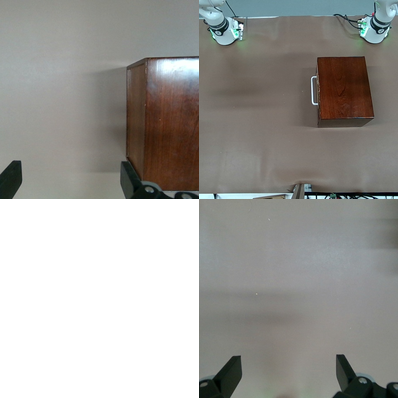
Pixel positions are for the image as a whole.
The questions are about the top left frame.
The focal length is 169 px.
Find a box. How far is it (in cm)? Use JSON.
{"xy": [176, 122], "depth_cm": 41.4}
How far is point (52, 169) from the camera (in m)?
0.673
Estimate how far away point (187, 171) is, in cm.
42.9
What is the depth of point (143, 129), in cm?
42.7
